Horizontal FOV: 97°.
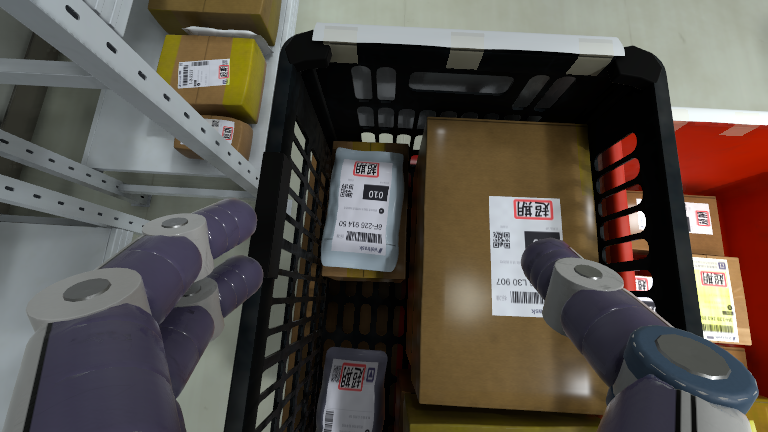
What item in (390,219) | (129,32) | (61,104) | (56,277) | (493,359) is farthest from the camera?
(61,104)

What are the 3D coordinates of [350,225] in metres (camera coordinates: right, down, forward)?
(-0.043, 0.012, 0.440)

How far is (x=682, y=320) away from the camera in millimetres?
273

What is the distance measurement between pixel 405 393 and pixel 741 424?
414mm

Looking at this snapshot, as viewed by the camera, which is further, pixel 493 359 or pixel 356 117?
pixel 356 117

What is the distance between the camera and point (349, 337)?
0.58 metres

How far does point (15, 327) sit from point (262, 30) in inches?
37.32

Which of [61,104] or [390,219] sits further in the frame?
[61,104]

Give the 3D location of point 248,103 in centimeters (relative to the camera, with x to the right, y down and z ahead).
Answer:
(-34.1, -28.4, 85.9)

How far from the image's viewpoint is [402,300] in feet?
1.94

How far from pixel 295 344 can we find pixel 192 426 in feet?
2.73

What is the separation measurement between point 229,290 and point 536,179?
374 mm

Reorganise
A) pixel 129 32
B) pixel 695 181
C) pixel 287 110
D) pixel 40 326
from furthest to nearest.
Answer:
pixel 129 32
pixel 695 181
pixel 287 110
pixel 40 326

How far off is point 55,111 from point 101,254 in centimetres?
71.4

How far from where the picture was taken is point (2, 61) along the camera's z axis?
43.4 cm

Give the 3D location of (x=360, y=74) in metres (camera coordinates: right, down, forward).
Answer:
(-0.029, -0.173, 0.417)

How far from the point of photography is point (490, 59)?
334mm

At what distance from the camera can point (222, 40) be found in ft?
2.86

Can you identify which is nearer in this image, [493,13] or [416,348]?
[416,348]

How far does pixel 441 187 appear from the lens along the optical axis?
0.40 m

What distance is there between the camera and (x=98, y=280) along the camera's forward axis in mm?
69

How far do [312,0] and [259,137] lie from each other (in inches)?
27.70

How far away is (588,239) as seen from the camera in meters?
0.39
